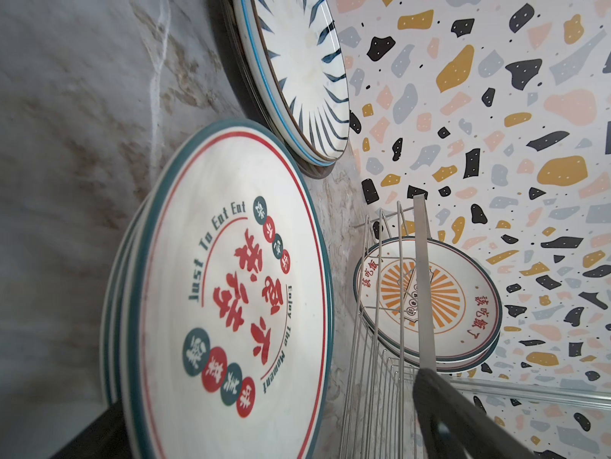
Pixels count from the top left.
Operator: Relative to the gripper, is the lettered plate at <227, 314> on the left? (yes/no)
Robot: Yes
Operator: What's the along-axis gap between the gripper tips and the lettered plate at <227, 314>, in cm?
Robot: 4.6
